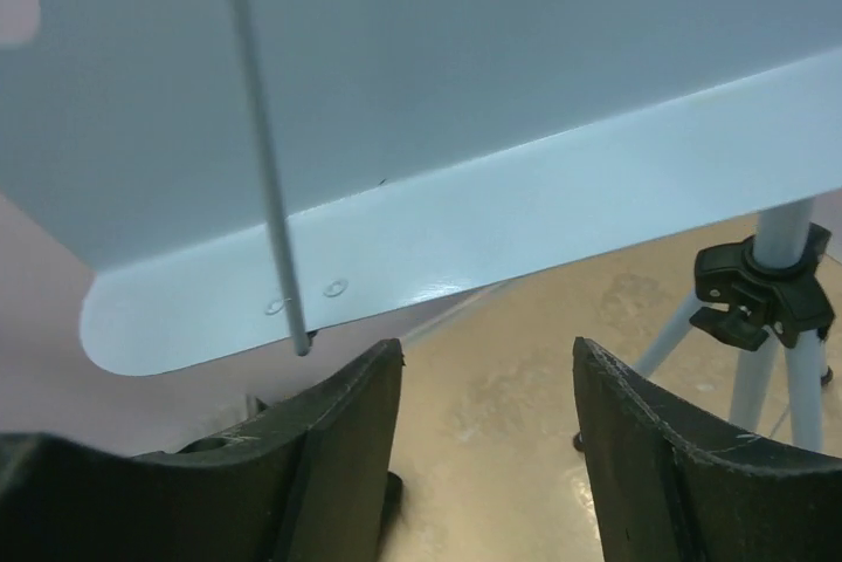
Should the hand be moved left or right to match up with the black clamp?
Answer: Right.
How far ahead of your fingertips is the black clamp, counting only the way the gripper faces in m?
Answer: 0.063 meters.
